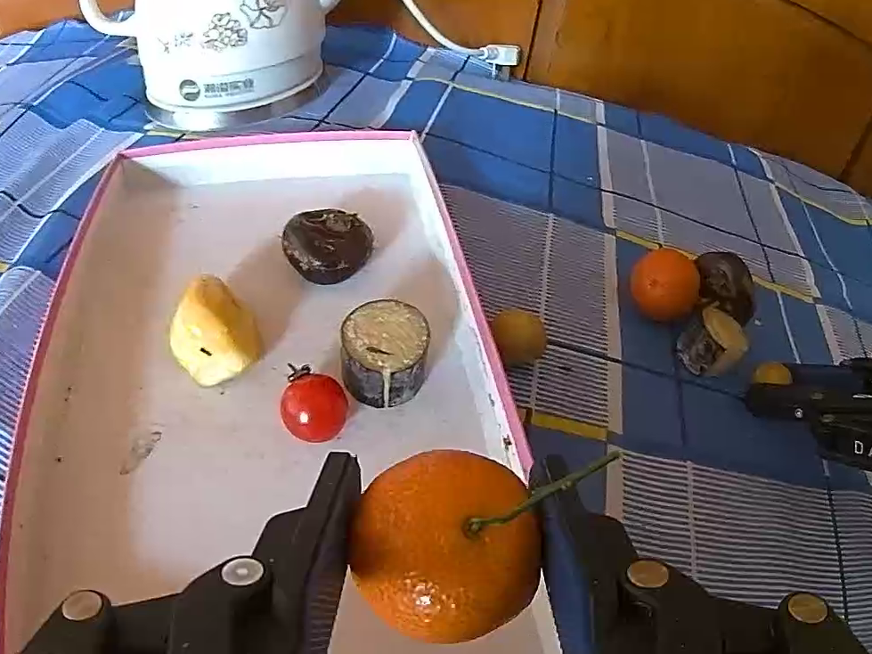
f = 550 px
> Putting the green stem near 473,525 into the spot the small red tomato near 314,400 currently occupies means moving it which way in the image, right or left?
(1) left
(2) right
(1) left
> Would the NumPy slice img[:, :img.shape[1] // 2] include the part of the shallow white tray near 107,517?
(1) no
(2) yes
(2) yes
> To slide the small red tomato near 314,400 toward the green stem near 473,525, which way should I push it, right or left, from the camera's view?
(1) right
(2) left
(1) right
